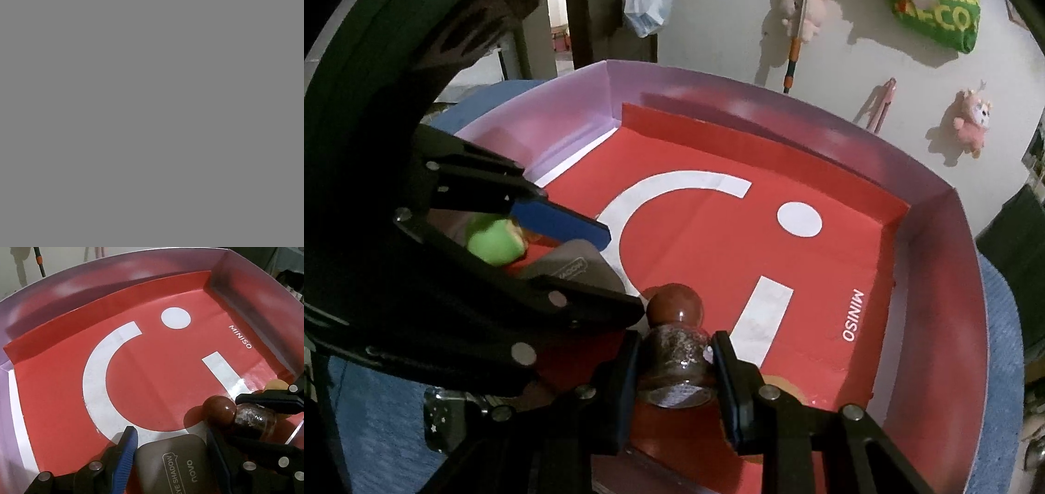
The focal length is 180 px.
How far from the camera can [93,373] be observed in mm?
151

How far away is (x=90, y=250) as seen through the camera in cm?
91.7

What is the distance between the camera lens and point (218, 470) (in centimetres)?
8.0

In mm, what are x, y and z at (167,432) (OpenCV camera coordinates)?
(11, 46, 127)

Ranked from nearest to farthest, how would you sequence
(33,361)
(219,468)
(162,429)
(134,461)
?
(219,468)
(134,461)
(162,429)
(33,361)

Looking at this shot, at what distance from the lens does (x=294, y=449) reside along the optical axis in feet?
0.244

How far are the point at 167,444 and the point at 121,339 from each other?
0.357 ft

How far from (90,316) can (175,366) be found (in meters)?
0.099

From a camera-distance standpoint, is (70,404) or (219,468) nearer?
(219,468)

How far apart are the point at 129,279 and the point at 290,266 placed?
134.6cm

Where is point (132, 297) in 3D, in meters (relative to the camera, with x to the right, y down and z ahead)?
(-0.022, -0.079, 0.180)

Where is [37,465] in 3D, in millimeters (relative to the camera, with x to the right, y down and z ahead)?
(-95, 72, 106)

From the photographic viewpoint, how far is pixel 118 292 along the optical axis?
0.167 meters

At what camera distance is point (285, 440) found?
0.399 feet

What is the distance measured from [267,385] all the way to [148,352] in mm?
112

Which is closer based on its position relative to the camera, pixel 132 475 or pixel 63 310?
pixel 132 475

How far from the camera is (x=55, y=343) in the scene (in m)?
0.164

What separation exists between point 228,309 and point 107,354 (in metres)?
0.156

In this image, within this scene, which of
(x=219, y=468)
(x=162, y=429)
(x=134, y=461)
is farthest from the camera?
(x=162, y=429)

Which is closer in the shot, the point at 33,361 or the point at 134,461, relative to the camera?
the point at 134,461

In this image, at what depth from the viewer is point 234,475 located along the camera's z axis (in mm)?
64

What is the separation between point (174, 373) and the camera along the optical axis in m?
0.155

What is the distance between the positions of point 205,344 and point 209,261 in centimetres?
11.6
